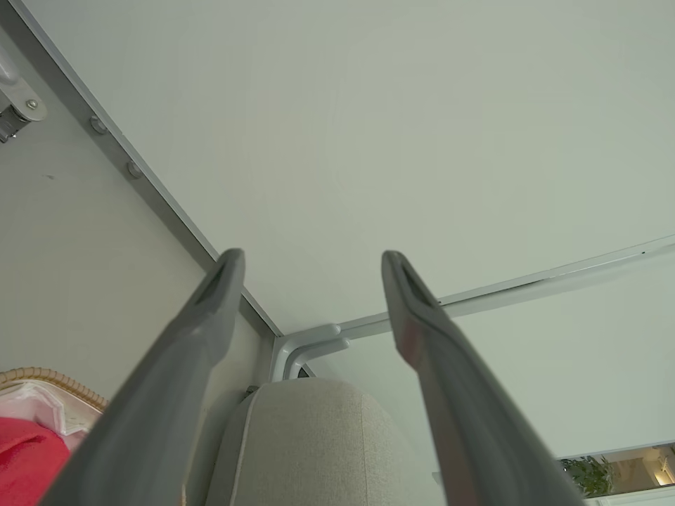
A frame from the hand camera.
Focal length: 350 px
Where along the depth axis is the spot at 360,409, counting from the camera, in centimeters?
62.7 centimeters.
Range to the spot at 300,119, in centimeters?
57.5 centimeters.
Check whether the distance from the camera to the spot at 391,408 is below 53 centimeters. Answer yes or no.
No.
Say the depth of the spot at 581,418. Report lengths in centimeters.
119.9 centimeters.
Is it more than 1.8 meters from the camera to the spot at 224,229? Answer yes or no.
No.
